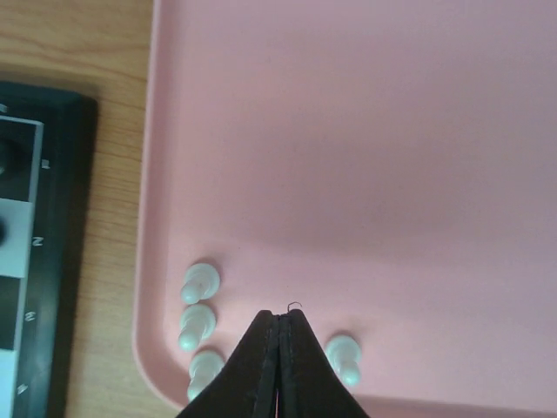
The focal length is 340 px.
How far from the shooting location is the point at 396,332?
154 millimetres

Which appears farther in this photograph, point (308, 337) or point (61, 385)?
point (61, 385)

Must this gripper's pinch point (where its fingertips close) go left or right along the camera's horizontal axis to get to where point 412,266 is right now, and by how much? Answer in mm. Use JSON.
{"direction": "right", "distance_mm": 58}

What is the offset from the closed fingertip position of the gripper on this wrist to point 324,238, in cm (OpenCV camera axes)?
(1.9, -2.1, 5.6)

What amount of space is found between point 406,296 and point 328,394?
0.369 feet

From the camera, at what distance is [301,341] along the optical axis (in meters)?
0.069

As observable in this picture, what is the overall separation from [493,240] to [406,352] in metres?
0.063

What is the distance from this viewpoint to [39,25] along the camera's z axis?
149 mm

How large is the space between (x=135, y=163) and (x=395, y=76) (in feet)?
0.397

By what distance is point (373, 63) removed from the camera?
0.147m

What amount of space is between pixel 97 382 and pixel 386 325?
13.7 cm

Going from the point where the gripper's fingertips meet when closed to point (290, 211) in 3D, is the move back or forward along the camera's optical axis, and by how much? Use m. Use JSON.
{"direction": "forward", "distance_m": 0.055}

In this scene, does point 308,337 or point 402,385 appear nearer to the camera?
point 308,337

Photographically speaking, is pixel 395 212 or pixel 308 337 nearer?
pixel 308 337

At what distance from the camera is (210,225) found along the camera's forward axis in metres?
0.151

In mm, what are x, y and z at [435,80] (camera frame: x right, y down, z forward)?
(68, -56, 147)

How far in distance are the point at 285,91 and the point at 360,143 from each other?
1.57 inches

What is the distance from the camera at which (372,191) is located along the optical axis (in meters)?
0.150

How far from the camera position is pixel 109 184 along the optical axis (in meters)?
0.153

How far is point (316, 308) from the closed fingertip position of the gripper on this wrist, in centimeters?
6.1

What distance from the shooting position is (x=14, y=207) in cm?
13.8

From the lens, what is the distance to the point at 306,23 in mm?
146

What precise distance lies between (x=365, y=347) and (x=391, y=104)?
0.109 meters

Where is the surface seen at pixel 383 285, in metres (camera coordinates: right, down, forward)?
(0.047, 0.034, 0.152)

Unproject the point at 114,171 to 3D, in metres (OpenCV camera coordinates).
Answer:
(-0.074, -0.016, 0.153)
